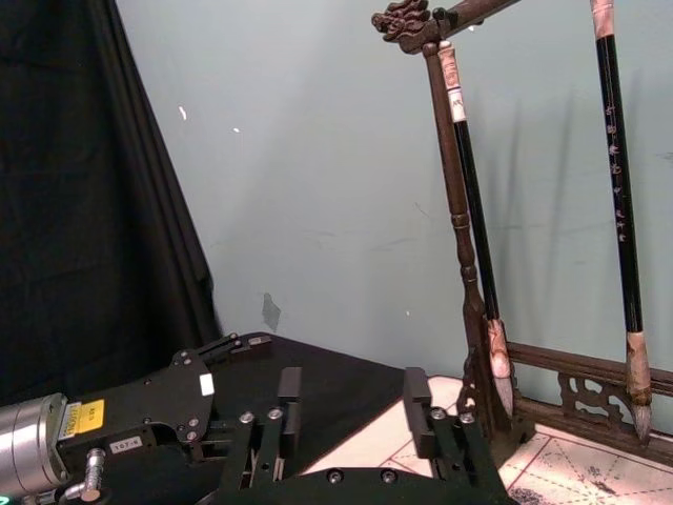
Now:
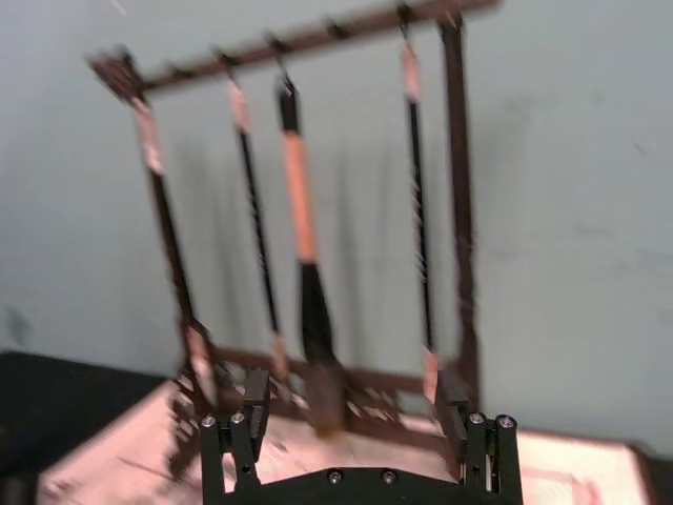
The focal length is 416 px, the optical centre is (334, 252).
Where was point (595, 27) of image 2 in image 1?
out of view
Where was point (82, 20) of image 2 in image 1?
out of view
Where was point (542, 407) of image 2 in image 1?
out of view
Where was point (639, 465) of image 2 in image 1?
out of view
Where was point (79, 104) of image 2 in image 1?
[284, 57]
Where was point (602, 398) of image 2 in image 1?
out of view
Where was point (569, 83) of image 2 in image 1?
out of view
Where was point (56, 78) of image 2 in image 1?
[263, 35]
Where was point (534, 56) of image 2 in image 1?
out of view
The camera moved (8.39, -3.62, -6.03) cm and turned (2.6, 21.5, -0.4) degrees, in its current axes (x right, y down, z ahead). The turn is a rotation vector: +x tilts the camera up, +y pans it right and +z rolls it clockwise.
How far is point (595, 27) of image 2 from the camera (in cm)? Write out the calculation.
Same point in image 1: out of view, so can't triangulate
Depth by eye ≈ 28.8 cm
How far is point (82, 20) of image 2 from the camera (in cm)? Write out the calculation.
Same point in image 1: out of view, so can't triangulate
Depth by eye ≈ 51.7 cm
